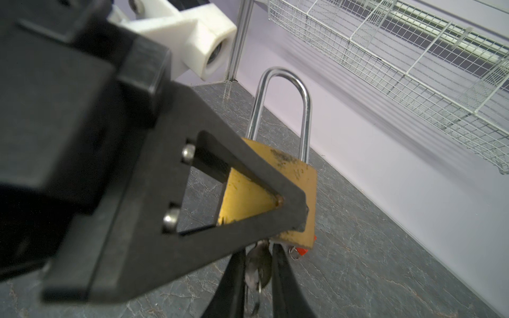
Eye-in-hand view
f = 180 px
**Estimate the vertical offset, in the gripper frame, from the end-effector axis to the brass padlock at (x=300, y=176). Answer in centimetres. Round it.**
It's 3 cm up in the gripper's frame.

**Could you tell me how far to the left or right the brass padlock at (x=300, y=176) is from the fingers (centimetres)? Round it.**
About 3 cm to the right, I think.

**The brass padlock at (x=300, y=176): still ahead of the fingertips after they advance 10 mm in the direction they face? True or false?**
True.

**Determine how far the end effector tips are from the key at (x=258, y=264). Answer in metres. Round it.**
About 0.01 m straight-line.

